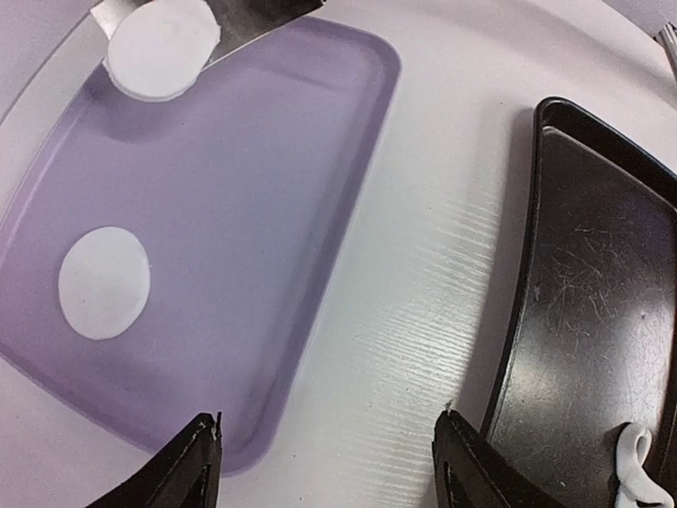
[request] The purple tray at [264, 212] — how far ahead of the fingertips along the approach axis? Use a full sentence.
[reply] Along where the gripper points, the separation between its tips and the purple tray at [264, 212] is 13.1 centimeters.
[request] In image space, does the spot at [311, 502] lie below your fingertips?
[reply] Yes.
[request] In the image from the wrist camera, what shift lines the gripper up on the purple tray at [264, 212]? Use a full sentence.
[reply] In the wrist camera view, aligning the jaws with the purple tray at [264, 212] takes a move of 3.6 centimeters to the left and 1.9 centimeters up.
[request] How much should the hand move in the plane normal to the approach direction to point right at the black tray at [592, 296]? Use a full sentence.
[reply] To center the black tray at [592, 296] on the tool axis, the gripper moves 19.1 centimeters to the right and 3.4 centimeters down.
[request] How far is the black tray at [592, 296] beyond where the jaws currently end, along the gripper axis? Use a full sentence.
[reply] In the gripper's forward direction, the gap from the tips to the black tray at [592, 296] measures 11.4 centimeters.
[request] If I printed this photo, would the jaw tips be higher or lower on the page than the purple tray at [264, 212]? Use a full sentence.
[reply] The jaw tips are lower in the photo.
